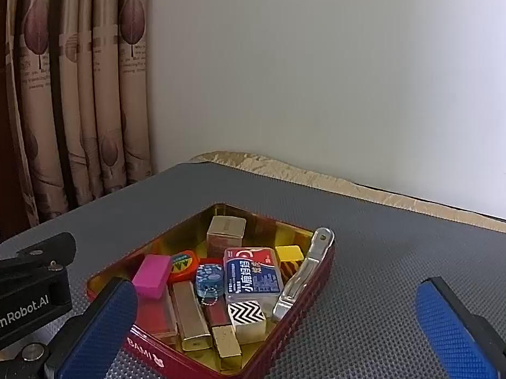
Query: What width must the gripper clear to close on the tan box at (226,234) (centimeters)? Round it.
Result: 5 centimeters
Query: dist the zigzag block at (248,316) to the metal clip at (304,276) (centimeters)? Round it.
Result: 8 centimeters
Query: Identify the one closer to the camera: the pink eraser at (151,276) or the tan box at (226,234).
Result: the pink eraser
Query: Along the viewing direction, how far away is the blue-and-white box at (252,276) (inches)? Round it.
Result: 15 inches
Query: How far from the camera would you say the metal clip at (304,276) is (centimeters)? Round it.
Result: 36 centimeters
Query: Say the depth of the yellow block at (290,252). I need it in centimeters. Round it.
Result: 43 centimeters
